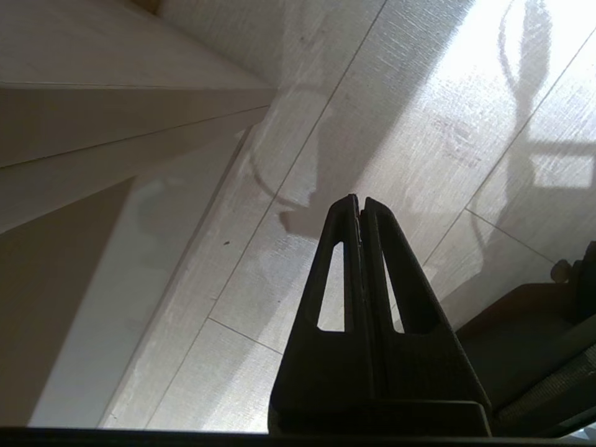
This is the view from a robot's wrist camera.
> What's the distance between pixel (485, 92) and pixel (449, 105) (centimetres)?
distance from pixel (485, 92) to pixel (449, 105) is roughly 4.0 centimetres
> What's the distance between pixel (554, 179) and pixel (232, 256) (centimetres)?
distance from pixel (554, 179) to pixel (232, 256) is roughly 38.8 centimetres
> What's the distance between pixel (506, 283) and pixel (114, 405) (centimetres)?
distance from pixel (506, 283) to pixel (114, 405) is roughly 57.2 centimetres
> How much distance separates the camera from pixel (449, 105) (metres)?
Pixel (449, 105) lies at roughly 0.423 metres from the camera.
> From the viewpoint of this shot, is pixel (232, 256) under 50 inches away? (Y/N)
Y
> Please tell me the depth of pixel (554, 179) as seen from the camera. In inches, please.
The estimated depth of pixel (554, 179) from the camera is 17.3 inches.
